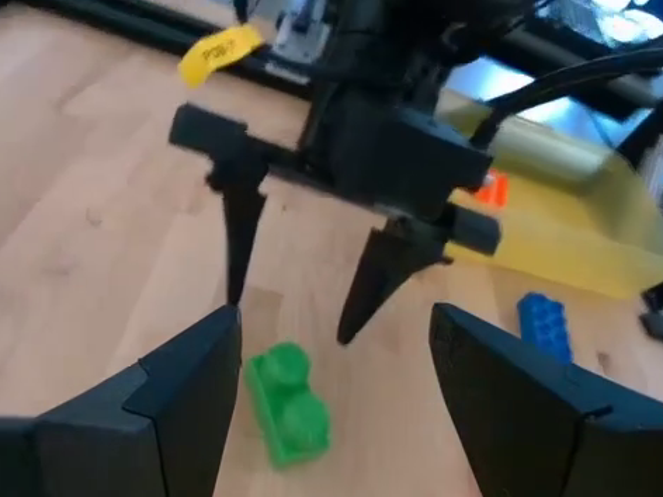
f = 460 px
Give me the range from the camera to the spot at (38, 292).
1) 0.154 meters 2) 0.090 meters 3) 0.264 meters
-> 3) 0.264 meters
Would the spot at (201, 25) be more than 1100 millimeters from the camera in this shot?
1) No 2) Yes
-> 1) No
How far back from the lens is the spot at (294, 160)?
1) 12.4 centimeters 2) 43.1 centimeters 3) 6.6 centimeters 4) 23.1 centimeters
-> 4) 23.1 centimeters
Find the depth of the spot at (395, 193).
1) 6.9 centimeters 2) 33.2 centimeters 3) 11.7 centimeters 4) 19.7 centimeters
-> 4) 19.7 centimeters
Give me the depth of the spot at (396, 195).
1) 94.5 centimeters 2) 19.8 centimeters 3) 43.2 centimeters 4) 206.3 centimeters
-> 2) 19.8 centimeters
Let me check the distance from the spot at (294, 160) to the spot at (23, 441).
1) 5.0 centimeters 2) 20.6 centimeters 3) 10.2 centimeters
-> 2) 20.6 centimeters
